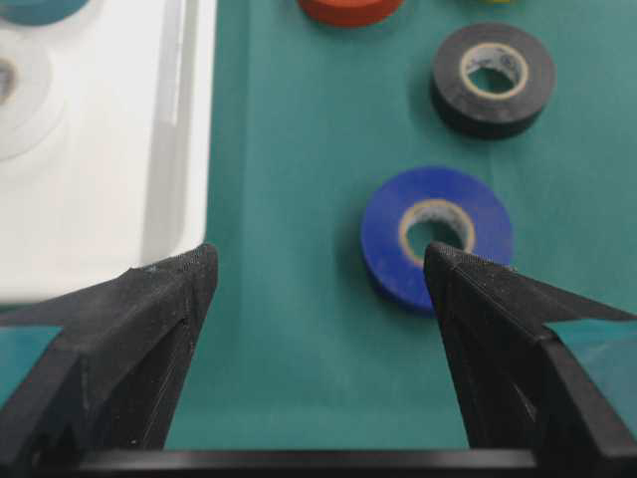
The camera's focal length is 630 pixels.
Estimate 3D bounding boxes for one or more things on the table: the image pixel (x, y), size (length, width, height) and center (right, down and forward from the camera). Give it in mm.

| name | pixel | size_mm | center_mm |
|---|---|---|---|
| black tape roll | [467, 109] | [67, 64, 18] | [96, -87, 355] |

